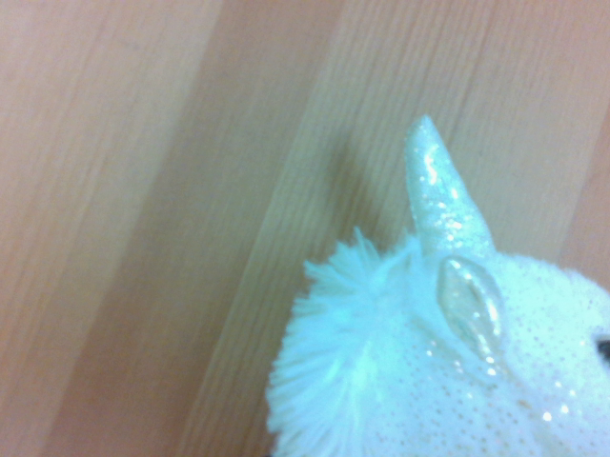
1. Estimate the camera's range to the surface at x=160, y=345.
Somewhere near 16.9 centimetres.
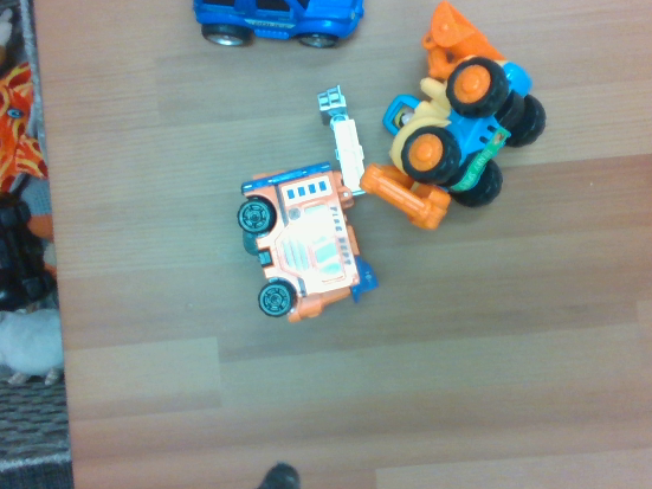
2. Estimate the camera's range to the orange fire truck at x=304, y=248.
Somewhere near 33.7 centimetres.
